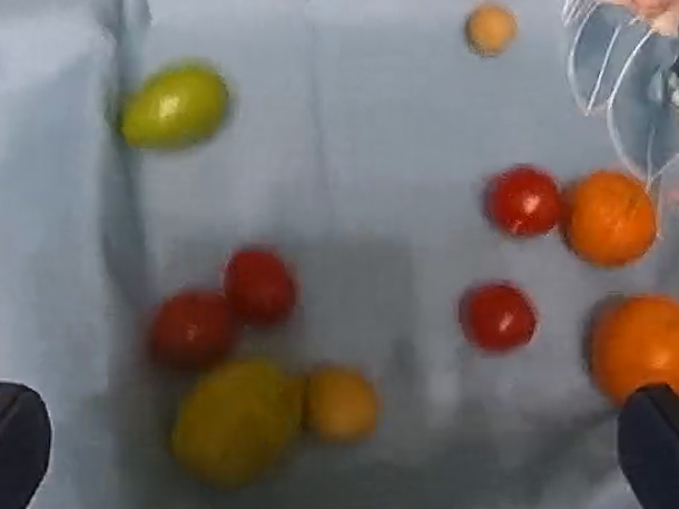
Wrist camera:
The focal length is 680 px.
**Which is physically smaller: the yellow-green fruit at pixel [237, 424], or the yellow fruit at pixel [342, 400]?**
the yellow fruit

**Express, in the camera's frame, the shift needed to bring the yellow fruit at pixel [342, 400] to the location of the tomato at pixel [521, 198]: left/right, up/down, forward/back. Report lengths in cm.**
right by 7.4 cm / up by 6.5 cm / forward by 6.3 cm

**To reach the tomato at pixel [521, 198], does the yellow-green fruit at pixel [237, 424] need to go left or right, judging by the image?**
right

**Which way does the yellow-green fruit at pixel [237, 424] have to go in the picture to reach the tomato at pixel [521, 198]? Up or down?**
up

